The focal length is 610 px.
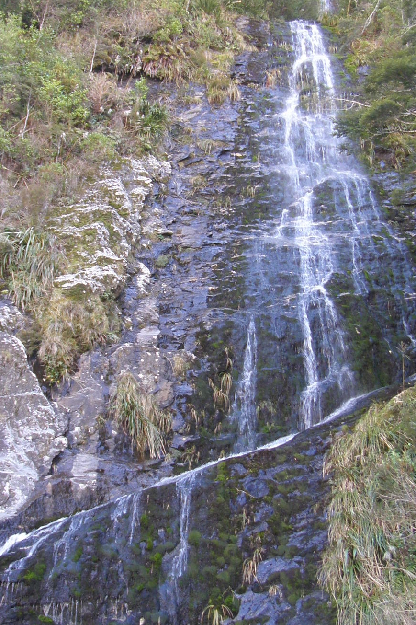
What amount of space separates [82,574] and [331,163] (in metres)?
10.6

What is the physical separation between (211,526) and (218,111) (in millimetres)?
10742

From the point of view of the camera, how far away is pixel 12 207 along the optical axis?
9818 mm

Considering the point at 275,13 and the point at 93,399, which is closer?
the point at 93,399

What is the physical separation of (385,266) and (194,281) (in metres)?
3.53

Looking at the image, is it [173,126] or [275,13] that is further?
[275,13]

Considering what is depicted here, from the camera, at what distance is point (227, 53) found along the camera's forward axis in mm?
16155

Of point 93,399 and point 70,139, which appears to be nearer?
point 93,399

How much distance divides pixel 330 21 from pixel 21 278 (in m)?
15.5

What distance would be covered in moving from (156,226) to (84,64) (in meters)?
4.63

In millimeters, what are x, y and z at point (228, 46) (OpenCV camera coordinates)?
(562, -7486, 16470)

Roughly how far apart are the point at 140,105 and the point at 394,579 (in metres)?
10.8

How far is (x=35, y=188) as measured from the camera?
399 inches

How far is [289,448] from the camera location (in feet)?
25.1

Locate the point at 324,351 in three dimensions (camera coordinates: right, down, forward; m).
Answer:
(1.81, 0.57, 9.56)

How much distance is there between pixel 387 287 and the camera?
10769mm

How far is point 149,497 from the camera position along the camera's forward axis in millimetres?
6999

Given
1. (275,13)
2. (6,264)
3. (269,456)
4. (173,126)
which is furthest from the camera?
(275,13)

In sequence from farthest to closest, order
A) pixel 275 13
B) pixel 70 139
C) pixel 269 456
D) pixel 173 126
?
pixel 275 13 → pixel 173 126 → pixel 70 139 → pixel 269 456

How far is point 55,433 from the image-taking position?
7883mm

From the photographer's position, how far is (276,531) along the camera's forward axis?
22.2 feet

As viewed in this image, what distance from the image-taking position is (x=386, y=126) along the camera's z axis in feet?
33.7

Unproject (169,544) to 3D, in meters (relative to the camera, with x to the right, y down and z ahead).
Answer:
(-0.42, 2.45, 6.68)
